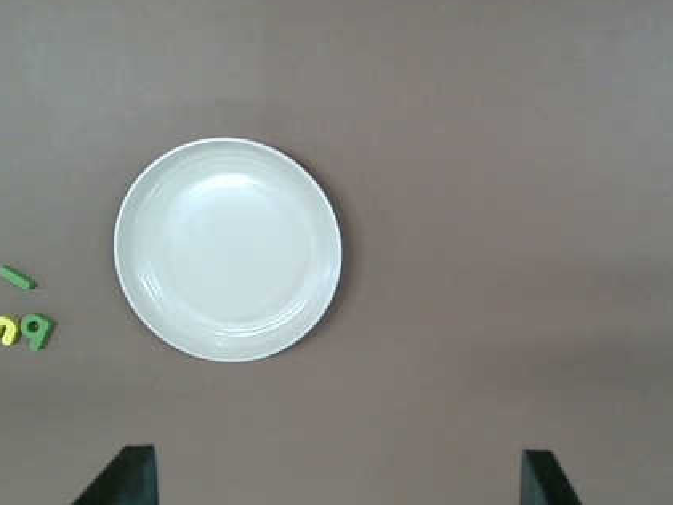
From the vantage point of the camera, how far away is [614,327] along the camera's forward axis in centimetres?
56.1

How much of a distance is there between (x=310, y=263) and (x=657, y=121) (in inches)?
13.26

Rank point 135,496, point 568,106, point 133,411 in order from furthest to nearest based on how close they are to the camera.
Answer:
point 133,411 → point 568,106 → point 135,496

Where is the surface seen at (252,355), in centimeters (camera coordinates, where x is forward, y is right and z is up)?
(57.2, -7.5, -9.3)

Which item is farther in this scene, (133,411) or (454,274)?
(133,411)

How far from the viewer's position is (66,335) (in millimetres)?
602

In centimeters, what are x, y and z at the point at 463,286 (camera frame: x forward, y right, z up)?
(56.5, 11.8, -3.1)

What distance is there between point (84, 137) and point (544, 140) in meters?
0.41

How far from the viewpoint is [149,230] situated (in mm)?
572

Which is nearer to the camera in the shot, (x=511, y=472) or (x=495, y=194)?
(x=495, y=194)

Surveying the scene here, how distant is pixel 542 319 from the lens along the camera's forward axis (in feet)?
1.85

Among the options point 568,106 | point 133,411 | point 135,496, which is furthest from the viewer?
point 133,411

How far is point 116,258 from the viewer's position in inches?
21.91

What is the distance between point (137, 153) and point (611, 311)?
45.7 centimetres

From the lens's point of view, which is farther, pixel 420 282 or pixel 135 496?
pixel 420 282

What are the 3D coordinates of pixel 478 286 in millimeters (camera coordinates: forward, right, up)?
(564, 131, -31)

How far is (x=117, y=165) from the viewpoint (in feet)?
1.87

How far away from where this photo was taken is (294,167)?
53.6cm

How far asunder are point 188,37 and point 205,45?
0.055ft

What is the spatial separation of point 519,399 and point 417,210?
0.672 feet

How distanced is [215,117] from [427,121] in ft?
0.62

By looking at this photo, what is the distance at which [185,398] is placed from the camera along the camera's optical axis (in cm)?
60.5

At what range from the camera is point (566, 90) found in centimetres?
53.0
